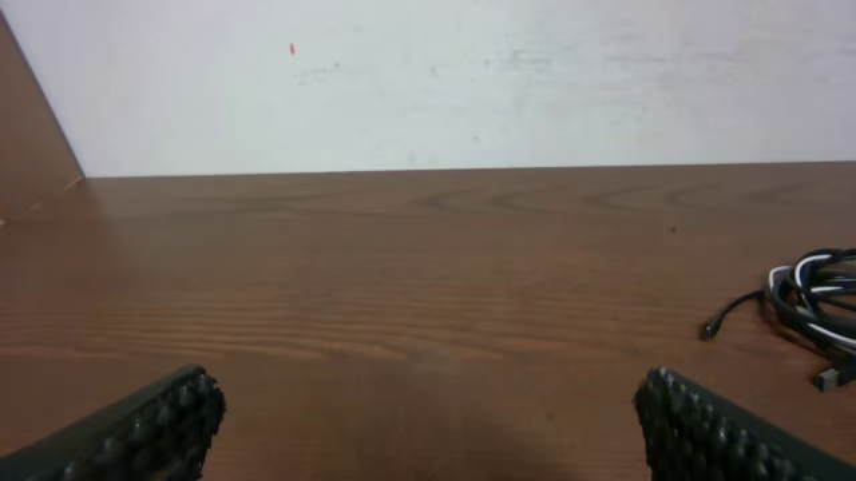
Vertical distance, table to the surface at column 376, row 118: 76 millimeters
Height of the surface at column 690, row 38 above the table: 160 millimeters
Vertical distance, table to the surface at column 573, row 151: 22 millimeters
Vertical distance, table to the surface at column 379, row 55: 154 millimeters
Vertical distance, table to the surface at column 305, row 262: 0 millimeters
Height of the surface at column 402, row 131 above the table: 56 millimeters
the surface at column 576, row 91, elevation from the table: 102 millimeters
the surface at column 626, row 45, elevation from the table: 155 millimeters
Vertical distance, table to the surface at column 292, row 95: 110 millimeters
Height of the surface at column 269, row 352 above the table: 0 millimeters
